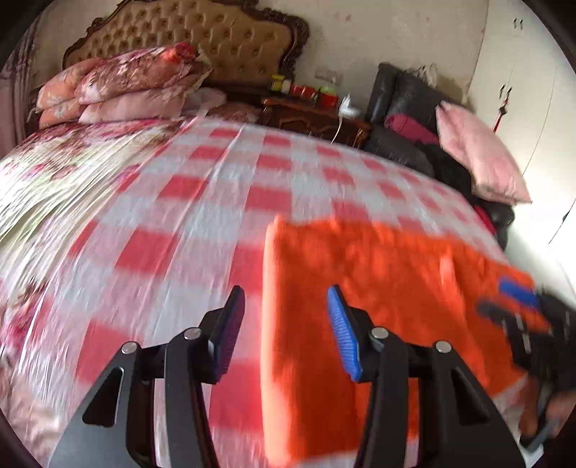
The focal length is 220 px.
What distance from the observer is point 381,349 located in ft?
0.224

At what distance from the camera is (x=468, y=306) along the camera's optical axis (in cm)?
19.1

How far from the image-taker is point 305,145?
0.470 m

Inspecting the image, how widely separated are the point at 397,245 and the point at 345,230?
7.4 cm

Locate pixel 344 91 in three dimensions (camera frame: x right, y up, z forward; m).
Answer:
(0.393, 1.009, 1.267)

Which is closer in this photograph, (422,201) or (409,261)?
(409,261)

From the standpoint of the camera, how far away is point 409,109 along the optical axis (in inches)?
38.39

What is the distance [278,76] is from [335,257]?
1.337m

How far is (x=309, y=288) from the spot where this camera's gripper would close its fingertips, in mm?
56

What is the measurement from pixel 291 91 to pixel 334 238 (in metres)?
1.248

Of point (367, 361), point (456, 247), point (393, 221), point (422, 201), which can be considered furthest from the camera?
point (422, 201)

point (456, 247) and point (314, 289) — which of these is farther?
point (456, 247)

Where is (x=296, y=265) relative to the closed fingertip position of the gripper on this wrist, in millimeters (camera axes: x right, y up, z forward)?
(8, 10, 65)

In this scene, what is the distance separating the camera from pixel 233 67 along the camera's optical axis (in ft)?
3.599

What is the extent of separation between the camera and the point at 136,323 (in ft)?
0.467

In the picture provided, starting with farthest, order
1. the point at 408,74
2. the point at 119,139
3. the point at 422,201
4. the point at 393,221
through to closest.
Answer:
the point at 408,74, the point at 119,139, the point at 422,201, the point at 393,221

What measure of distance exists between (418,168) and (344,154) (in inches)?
17.00

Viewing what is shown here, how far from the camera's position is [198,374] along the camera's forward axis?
0.199 ft

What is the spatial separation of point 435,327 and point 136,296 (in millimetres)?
282

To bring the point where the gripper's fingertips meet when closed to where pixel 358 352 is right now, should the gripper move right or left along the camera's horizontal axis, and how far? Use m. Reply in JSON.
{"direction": "right", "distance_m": 0.026}

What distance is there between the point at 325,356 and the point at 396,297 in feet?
0.318

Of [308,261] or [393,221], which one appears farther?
[393,221]

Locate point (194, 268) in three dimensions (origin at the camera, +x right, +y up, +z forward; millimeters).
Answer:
(-88, -30, 195)

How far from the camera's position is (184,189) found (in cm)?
27.0

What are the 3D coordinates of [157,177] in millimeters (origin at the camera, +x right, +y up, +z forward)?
(-192, 88, 277)

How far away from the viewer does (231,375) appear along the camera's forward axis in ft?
0.451

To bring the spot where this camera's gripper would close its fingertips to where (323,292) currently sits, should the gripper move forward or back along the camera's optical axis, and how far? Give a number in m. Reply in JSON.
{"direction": "forward", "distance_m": 0.054}
